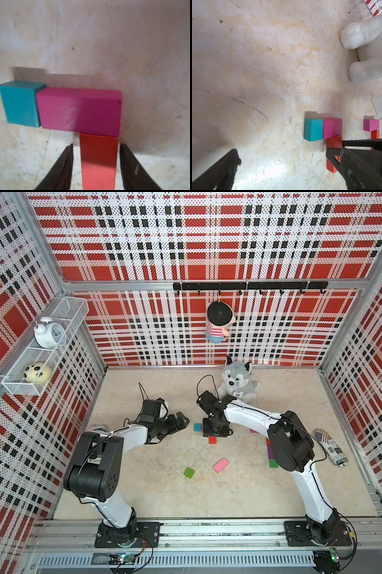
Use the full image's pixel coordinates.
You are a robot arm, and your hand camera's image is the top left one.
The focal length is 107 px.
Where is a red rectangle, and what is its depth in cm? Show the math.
Pixel: (98, 161)
Edges: (81, 161), (116, 161)
Span in the image = 116 - 81 = 35 px
Physical span: about 2.9 cm
Depth = focal length * physical span / span in the image = 107 * 2.9 / 35 = 8.9 cm
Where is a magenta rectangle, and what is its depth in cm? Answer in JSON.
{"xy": [80, 111], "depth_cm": 7.6}
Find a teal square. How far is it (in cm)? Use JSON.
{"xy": [21, 104], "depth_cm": 8.1}
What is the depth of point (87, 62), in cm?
7.9
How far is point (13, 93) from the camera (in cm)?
7.9
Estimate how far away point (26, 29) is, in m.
0.078
